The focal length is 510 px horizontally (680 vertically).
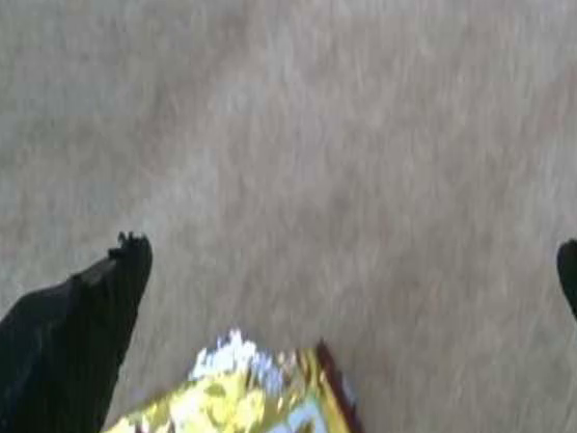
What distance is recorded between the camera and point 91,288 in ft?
0.319

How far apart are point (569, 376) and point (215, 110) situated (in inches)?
8.80

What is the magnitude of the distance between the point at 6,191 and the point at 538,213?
0.307 meters

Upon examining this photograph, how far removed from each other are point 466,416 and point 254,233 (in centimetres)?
13.1

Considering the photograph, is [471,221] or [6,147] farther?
[6,147]

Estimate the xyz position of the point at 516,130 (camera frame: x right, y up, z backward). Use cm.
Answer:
(13.0, 3.6, -28.3)

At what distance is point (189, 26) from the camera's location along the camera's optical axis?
0.343m

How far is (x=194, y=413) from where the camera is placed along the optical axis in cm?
23.9

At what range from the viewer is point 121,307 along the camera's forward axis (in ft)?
0.352

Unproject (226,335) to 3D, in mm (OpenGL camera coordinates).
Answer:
(-30, -45, -252)

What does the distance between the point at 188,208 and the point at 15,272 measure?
0.102m

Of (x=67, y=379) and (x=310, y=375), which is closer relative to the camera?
(x=67, y=379)

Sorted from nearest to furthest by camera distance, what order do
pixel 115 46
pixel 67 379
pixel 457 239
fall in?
pixel 67 379
pixel 457 239
pixel 115 46

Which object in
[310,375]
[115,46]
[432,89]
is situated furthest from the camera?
[115,46]

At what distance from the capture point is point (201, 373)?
0.806 feet

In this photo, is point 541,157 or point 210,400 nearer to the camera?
point 210,400

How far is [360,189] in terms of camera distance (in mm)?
283

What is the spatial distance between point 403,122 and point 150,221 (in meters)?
0.151

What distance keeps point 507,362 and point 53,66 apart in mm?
309

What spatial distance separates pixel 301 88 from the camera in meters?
0.313

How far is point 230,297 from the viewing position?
10.67 inches

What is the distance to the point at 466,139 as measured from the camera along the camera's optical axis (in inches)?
11.23

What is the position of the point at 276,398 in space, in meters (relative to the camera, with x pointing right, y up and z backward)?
(-0.005, -0.064, -0.234)
